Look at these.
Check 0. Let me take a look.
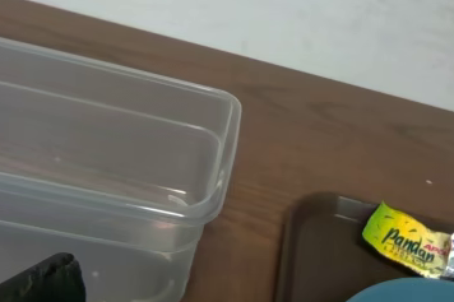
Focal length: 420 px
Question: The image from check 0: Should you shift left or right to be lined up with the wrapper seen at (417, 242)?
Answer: right

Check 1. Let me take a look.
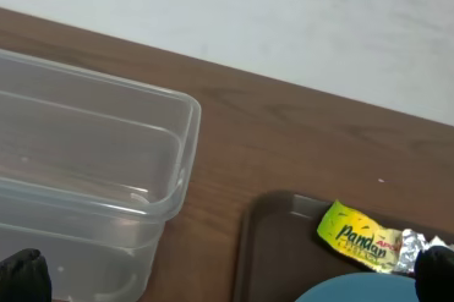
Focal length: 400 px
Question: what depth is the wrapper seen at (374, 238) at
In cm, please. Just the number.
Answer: 33.2

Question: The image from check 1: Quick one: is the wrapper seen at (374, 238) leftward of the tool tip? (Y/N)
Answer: N

